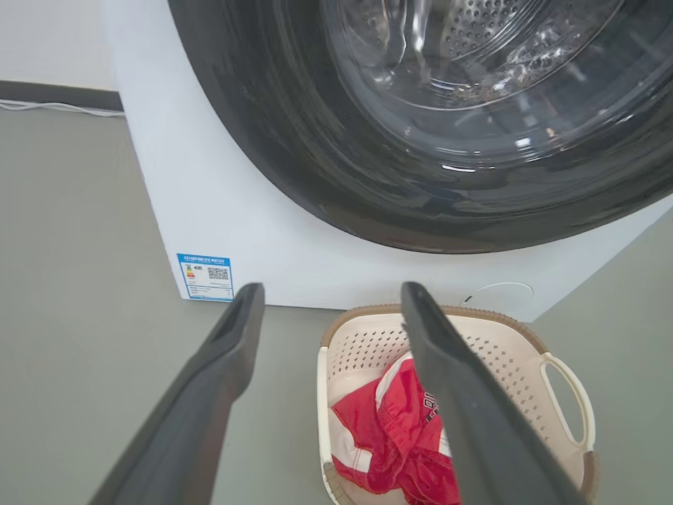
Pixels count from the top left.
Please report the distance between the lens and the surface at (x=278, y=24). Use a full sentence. The z-distance from the camera to the surface at (x=278, y=24) is 24 cm.
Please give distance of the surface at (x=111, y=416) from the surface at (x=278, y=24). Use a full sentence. The direct distance between the surface at (x=111, y=416) and the surface at (x=278, y=24) works out to 50 cm.
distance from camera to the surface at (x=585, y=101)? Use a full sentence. The surface at (x=585, y=101) has a depth from the camera of 32 cm.
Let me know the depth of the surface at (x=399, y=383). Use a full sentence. The camera sees the surface at (x=399, y=383) at a depth of 44 cm.
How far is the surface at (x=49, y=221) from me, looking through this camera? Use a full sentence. Seen from the camera, the surface at (x=49, y=221) lies at a depth of 62 cm.
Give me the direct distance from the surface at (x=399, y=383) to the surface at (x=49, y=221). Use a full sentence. As the crow flies, the surface at (x=399, y=383) to the surface at (x=49, y=221) is 67 cm.
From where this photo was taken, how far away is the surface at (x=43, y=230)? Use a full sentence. The distance from the camera to the surface at (x=43, y=230) is 60 cm.
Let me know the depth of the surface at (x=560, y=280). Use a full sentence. From the lens, the surface at (x=560, y=280) is about 52 cm away.
